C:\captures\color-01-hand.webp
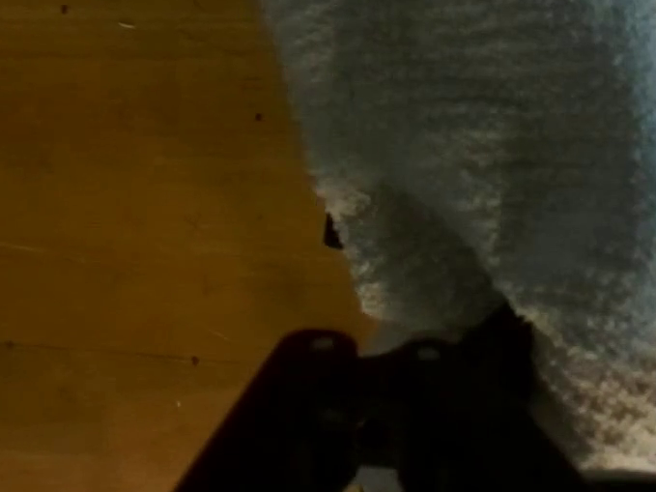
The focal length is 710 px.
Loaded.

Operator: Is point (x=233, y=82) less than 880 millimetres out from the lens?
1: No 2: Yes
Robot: 2
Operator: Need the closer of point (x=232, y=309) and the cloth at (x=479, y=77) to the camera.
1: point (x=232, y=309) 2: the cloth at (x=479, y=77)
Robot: 2
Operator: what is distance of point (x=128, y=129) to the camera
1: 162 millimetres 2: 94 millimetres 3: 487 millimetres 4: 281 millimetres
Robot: 3
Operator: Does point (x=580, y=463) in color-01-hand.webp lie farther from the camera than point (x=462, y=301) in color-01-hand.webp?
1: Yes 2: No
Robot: 2
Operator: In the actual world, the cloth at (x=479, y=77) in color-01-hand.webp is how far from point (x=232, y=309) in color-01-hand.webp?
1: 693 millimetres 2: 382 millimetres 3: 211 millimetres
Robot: 2
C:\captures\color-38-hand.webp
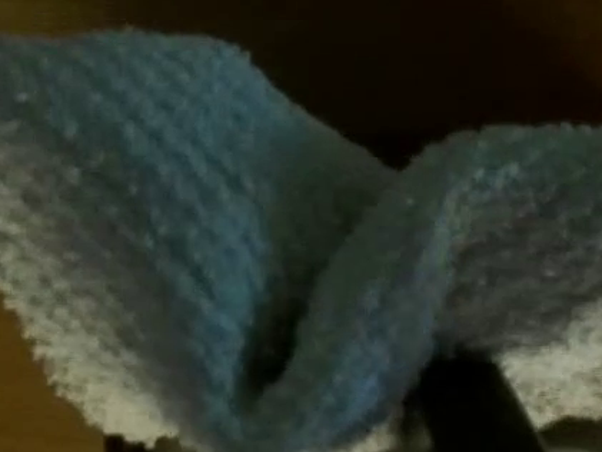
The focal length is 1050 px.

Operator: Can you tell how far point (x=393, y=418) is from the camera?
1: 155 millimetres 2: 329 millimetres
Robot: 1
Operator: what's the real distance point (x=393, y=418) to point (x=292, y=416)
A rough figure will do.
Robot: 15 millimetres
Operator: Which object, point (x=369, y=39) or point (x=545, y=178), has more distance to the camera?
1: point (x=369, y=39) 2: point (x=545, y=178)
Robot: 1
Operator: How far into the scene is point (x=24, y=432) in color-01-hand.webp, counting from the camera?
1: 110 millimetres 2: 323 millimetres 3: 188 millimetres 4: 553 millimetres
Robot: 4
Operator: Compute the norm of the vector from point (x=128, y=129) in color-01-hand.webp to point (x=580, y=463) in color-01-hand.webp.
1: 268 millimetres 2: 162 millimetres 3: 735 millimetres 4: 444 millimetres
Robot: 4
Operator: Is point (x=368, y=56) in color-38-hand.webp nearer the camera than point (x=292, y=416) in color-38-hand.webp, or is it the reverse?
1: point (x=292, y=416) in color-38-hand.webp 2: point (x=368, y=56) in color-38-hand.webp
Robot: 1
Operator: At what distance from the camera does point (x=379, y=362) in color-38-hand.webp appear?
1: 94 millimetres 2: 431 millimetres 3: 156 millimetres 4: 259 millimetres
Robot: 3
